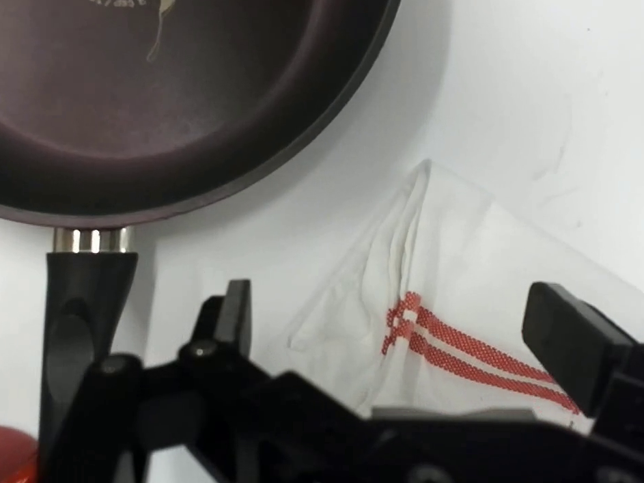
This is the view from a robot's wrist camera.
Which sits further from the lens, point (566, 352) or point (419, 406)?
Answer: point (419, 406)
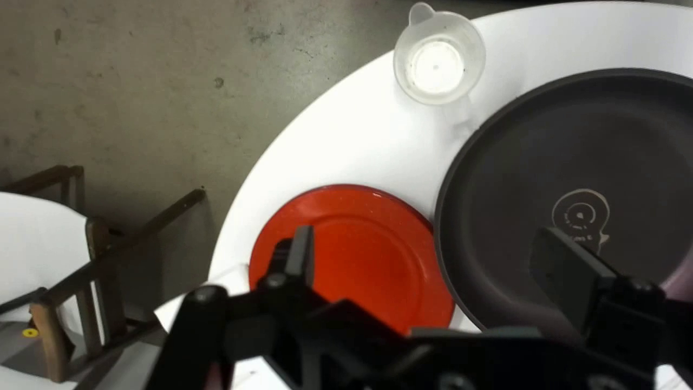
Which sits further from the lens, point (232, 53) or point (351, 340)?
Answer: point (232, 53)
